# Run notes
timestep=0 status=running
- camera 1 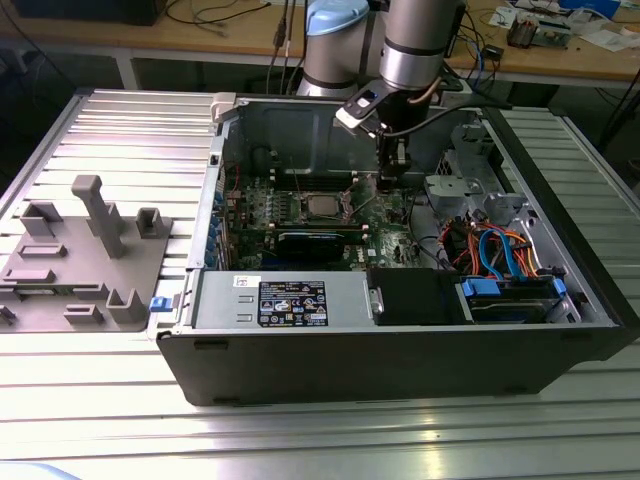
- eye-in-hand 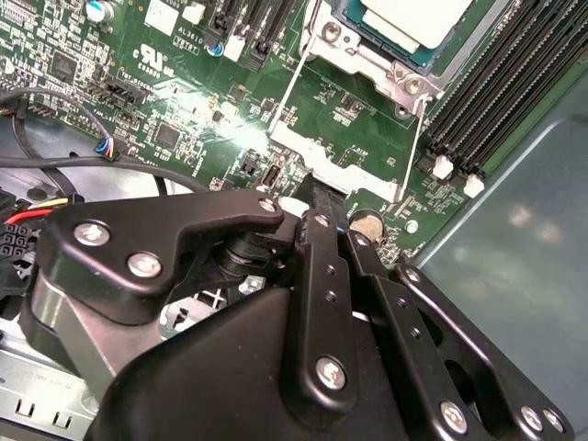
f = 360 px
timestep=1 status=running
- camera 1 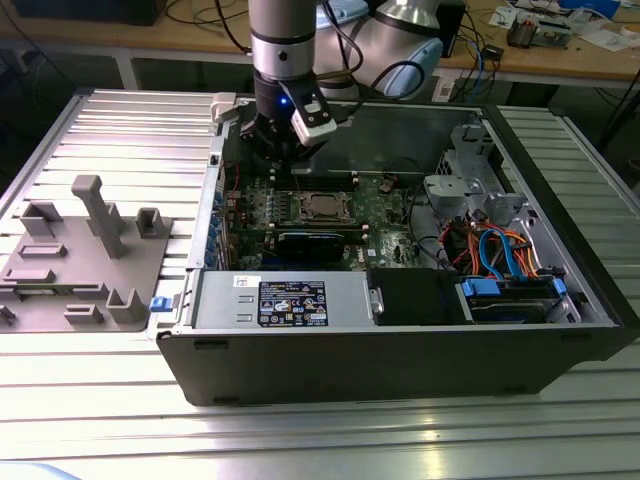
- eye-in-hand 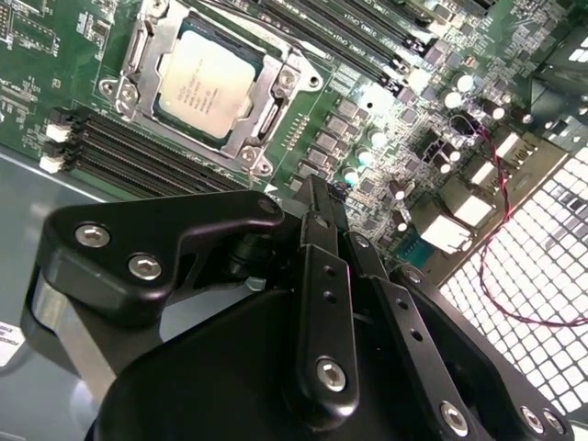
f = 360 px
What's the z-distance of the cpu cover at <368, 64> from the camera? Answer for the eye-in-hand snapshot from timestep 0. Estimated at 167 millimeters.
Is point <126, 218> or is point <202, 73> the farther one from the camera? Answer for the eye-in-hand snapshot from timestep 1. I'd go with point <202, 73>.
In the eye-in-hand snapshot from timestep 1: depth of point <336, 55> Approximately 180 millimeters.
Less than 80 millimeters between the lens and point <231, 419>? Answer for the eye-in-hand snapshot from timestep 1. yes
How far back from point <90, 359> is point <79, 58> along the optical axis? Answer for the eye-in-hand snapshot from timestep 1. Roughly 121 millimeters farther from the camera.
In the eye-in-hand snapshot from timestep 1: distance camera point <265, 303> About 82 millimeters.
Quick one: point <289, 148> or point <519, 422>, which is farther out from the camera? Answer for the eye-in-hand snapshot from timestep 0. point <289, 148>
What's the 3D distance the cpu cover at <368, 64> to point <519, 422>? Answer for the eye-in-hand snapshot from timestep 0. Approximately 146 millimeters.
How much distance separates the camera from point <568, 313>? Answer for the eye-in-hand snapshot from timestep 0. 213 millimeters.
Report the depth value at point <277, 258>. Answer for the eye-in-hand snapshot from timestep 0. Maybe 116 millimeters.
